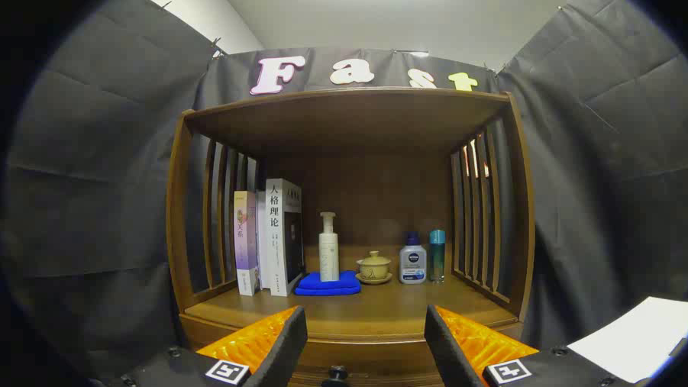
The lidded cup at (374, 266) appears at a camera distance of 0.53 meters.
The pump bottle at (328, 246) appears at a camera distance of 0.54 meters.
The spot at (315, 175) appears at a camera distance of 0.69 meters.
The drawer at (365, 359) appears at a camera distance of 0.25 meters.
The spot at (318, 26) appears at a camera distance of 1.47 meters.
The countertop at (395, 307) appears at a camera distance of 0.37 meters.
